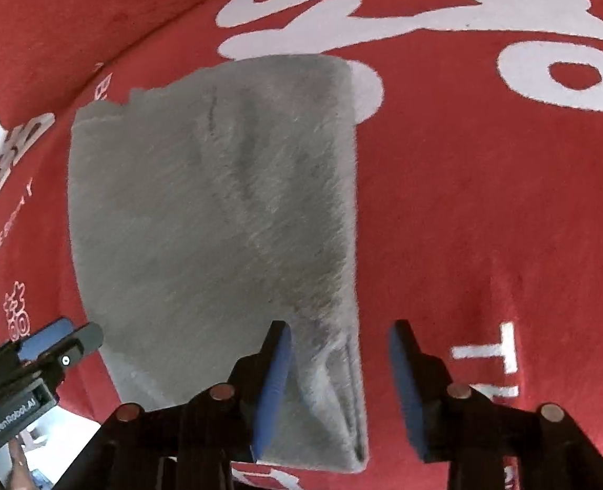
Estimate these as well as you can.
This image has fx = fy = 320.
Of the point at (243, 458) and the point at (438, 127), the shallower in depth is the point at (243, 458).
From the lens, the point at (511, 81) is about sixteen centimetres away.
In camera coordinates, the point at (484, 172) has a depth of sixteen centimetres.
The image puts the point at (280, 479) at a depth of twenty-four centimetres.
